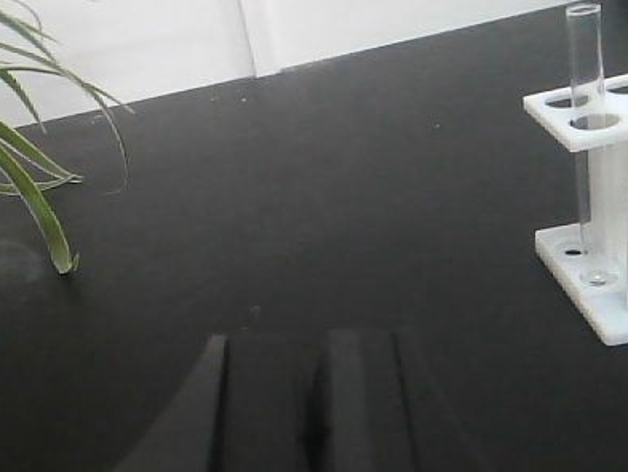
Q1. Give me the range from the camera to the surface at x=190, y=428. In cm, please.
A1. 9.3 centimetres.

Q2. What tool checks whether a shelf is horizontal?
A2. A spirit level

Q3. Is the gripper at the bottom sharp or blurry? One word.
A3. Blurry

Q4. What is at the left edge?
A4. Long green plant leaves

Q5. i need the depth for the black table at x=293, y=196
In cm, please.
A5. 59.3 centimetres.

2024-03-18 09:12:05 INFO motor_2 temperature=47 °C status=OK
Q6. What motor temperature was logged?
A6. 47 °C

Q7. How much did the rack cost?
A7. I can't tell the rack's price from a photo.

